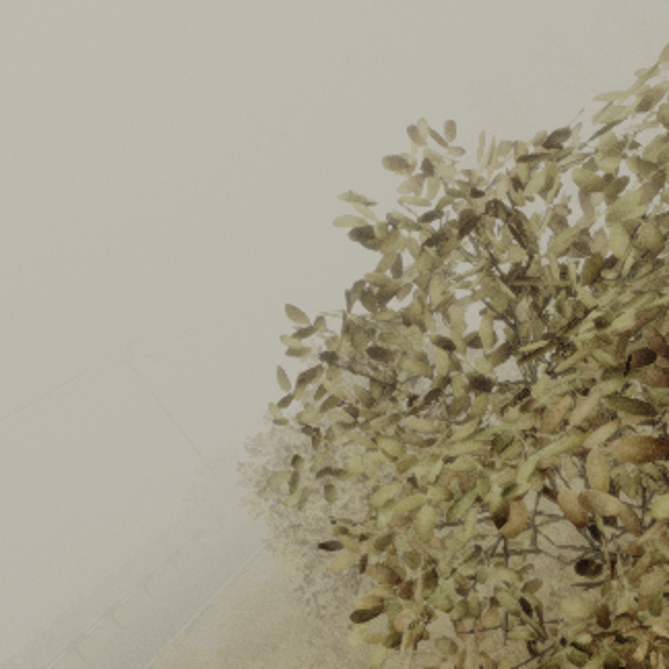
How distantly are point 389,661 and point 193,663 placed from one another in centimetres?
697

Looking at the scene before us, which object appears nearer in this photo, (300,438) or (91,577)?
(300,438)

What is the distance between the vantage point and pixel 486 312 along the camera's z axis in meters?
3.56

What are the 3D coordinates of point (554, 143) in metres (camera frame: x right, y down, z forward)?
(0.79, -0.67, 2.76)

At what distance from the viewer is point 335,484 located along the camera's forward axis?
328cm

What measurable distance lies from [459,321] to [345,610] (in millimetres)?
6801

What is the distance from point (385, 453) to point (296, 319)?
115cm

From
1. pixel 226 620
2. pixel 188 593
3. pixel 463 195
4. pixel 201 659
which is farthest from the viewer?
pixel 188 593

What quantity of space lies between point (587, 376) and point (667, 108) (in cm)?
111

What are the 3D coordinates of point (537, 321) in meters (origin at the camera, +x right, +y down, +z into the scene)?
(0.98, -0.03, 3.49)

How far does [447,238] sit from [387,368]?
1.36 meters

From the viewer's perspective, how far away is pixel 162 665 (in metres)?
13.2

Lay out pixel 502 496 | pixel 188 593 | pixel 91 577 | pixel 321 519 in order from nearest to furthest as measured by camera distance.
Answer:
pixel 502 496, pixel 321 519, pixel 188 593, pixel 91 577

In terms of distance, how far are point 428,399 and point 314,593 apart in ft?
21.6

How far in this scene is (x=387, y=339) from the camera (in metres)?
3.67

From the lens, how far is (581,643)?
2.28 meters

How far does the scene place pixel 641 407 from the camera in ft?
8.52

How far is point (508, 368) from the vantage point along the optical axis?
1487 cm

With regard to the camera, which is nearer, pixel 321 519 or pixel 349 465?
pixel 349 465

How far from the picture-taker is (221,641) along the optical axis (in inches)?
489

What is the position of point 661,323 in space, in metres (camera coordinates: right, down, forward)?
(1.25, -0.01, 2.83)

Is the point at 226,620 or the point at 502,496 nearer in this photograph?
the point at 502,496
